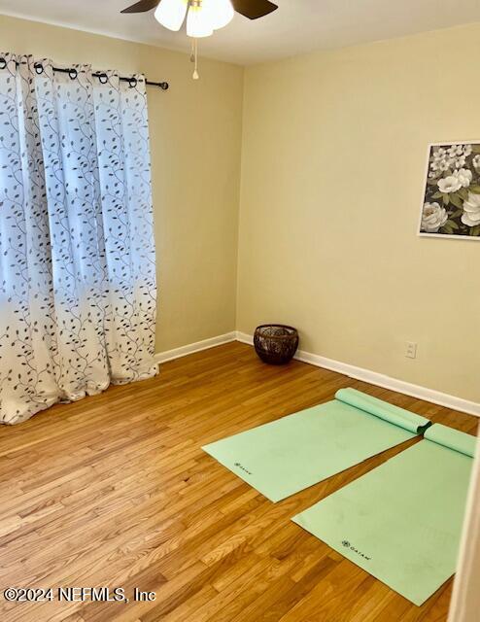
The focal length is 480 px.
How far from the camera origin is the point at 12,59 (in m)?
2.60

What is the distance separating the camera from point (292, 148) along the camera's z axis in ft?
12.5

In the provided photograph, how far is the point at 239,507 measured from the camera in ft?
7.16

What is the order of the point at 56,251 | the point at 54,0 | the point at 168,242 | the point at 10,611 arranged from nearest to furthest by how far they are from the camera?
the point at 10,611 < the point at 54,0 < the point at 56,251 < the point at 168,242

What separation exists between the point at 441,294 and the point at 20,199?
2.70m

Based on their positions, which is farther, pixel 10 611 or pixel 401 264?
pixel 401 264

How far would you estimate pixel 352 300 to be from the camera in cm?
363

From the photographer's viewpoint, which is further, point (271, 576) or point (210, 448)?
point (210, 448)

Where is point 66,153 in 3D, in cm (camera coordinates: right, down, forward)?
(-106, -97, 292)

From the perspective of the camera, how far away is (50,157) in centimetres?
285

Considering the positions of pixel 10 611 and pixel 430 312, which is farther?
pixel 430 312

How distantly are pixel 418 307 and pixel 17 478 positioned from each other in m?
2.65

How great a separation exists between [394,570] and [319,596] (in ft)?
1.10

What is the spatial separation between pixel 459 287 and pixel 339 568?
6.44 feet

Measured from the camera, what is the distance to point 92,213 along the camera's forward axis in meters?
3.10

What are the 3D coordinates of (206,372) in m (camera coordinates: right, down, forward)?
(-0.26, 0.48, 3.72)

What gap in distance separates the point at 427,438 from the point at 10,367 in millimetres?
2531

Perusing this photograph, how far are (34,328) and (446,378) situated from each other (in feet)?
8.89

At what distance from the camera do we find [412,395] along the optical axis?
3.38 m

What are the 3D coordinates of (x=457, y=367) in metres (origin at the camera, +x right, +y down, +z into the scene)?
(1.44, 0.38, 3.16)

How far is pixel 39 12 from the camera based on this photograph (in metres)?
2.64

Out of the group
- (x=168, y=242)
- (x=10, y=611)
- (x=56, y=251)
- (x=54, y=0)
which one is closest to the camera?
(x=10, y=611)

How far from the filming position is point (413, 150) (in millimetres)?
3146
